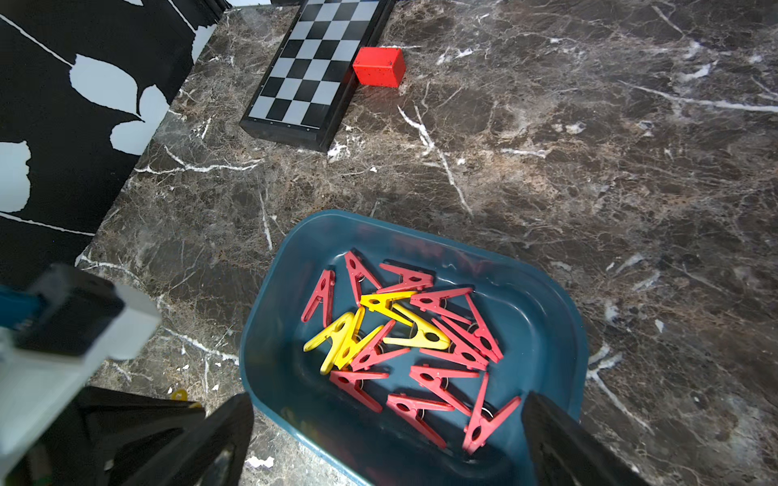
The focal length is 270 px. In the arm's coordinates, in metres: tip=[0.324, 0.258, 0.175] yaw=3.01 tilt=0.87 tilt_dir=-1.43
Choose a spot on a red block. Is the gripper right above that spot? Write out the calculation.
Red block: pixel (379, 63)
Where the gripper would land: (442, 380)
Error right in the image ≈ -0.049 m
Error up in the image ≈ 0.330 m
Image right, in the arm's axes = (cos(yaw), sin(yaw)) = (cos(3.01), sin(3.01)) = (-0.991, 0.131)
Image up, in the arm's axes = (-sin(yaw), cos(yaw)) = (-0.131, -0.991)
Move = error right * image right + error up * image up = -0.049 * (-0.991, 0.131) + 0.330 * (-0.131, -0.991) = (0.005, -0.333) m
Goal = tip + move = (0.324, 0.258) + (0.005, -0.333) = (0.329, -0.075) m
Length of the move = sqrt(0.005^2 + (-0.333)^2) = 0.333 m
Lined up (within 0.02 m)? 0.333 >= 0.02, so no
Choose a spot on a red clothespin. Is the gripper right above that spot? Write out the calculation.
Red clothespin: pixel (479, 424)
Where the gripper would land: (442, 380)
Error right in the image ≈ 0.027 m
Error up in the image ≈ -0.029 m
Image right, in the arm's axes = (cos(yaw), sin(yaw)) = (cos(3.01), sin(3.01)) = (-0.991, 0.131)
Image up, in the arm's axes = (-sin(yaw), cos(yaw)) = (-0.131, -0.991)
Move = error right * image right + error up * image up = 0.027 * (-0.991, 0.131) + (-0.029) * (-0.131, -0.991) = (-0.023, 0.032) m
Goal = tip + move = (0.324, 0.258) + (-0.023, 0.032) = (0.301, 0.290) m
Length of the move = sqrt((-0.023)^2 + 0.032^2) = 0.039 m
Lined up (within 0.02 m)? 0.039 >= 0.02, so no
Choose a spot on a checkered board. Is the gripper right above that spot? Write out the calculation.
Checkered board: pixel (298, 105)
Where the gripper would land: (442, 380)
Error right in the image ≈ -0.160 m
Error up in the image ≈ 0.304 m
Image right, in the arm's axes = (cos(yaw), sin(yaw)) = (cos(3.01), sin(3.01)) = (-0.991, 0.131)
Image up, in the arm's axes = (-sin(yaw), cos(yaw)) = (-0.131, -0.991)
Move = error right * image right + error up * image up = -0.160 * (-0.991, 0.131) + 0.304 * (-0.131, -0.991) = (0.119, -0.322) m
Goal = tip + move = (0.324, 0.258) + (0.119, -0.322) = (0.443, -0.064) m
Length of the move = sqrt(0.119^2 + (-0.322)^2) = 0.343 m
Lined up (within 0.02 m)? 0.343 >= 0.02, so no
